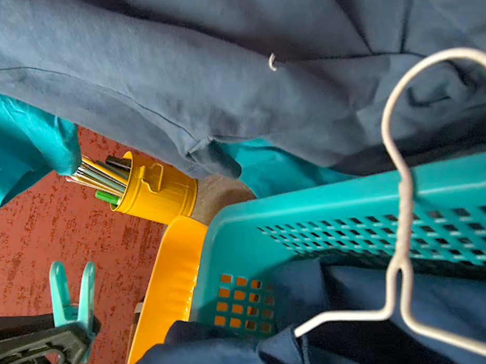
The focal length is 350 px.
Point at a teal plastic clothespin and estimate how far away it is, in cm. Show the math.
Pixel: (69, 314)
Endpoints: (53, 312), (93, 311)
Size in pixels = sqrt((93 - 53)**2 + (312 - 311)**2) = 40 px
True size ~ 2.2 cm
Distance from the camera = focal length * true size / size in pixels = 350 * 2.2 / 40 = 19.3 cm
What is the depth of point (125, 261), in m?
0.72
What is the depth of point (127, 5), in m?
0.20
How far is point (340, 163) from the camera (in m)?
0.24
